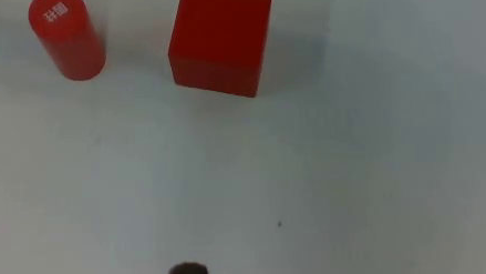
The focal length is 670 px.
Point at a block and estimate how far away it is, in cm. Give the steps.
Position in the image: (217, 42)
Edge pixels: (174, 28), (265, 43)
Apparent size = sqrt((265 - 174)^2 + (43 - 28)^2) = 92 px
Real size: about 4.7 cm
Distance = focal length * real size / apparent size = 670 * 4.7 / 92 = 34.2 cm
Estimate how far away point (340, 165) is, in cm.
37.9
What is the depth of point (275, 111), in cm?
38.9
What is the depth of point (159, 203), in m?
0.372
